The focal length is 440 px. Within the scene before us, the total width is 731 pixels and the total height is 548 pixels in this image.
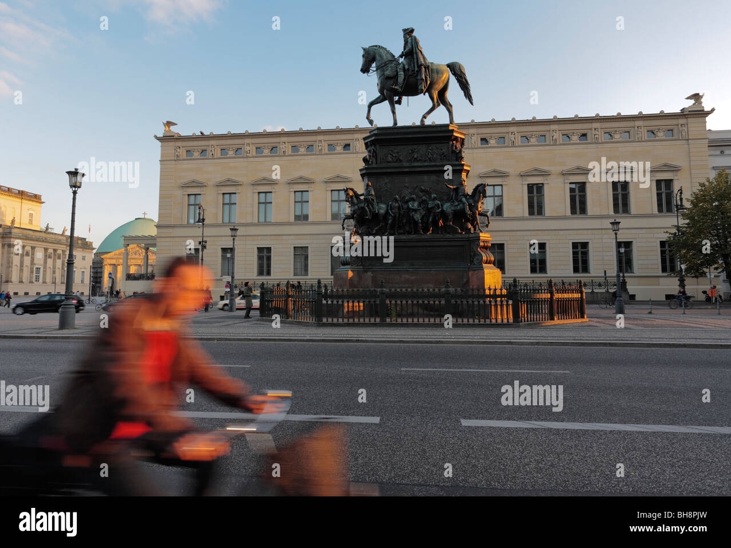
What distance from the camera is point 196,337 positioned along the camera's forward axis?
13617 mm

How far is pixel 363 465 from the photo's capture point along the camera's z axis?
3.67 meters

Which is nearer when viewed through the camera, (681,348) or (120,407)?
(120,407)

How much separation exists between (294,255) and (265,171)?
10.6 meters

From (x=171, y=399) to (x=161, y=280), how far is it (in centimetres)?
77

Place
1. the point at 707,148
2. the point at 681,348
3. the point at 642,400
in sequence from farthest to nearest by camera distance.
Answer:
the point at 707,148 > the point at 681,348 > the point at 642,400

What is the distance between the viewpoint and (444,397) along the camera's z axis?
19.9ft

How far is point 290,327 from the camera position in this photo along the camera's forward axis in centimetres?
1648

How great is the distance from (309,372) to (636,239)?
4708cm

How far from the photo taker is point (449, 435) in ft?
14.6

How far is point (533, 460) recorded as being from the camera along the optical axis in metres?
3.83

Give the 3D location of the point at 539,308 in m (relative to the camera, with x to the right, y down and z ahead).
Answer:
(6.82, 1.33, 17.06)

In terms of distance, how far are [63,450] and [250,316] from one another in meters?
23.3

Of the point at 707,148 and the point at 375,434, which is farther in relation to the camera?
the point at 707,148

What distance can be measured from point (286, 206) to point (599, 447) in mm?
48397

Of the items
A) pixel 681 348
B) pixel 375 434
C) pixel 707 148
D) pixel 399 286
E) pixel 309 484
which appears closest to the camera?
pixel 309 484

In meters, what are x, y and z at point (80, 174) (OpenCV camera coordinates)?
(-11.77, -4.11, 17.90)

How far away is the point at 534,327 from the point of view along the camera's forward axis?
1604 cm

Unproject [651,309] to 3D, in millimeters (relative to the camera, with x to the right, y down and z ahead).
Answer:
(19264, 2410, 29412)

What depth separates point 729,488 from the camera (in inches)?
128

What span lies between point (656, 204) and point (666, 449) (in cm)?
4970

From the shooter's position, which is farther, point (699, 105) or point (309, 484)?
point (699, 105)

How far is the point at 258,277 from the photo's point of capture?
4962 centimetres
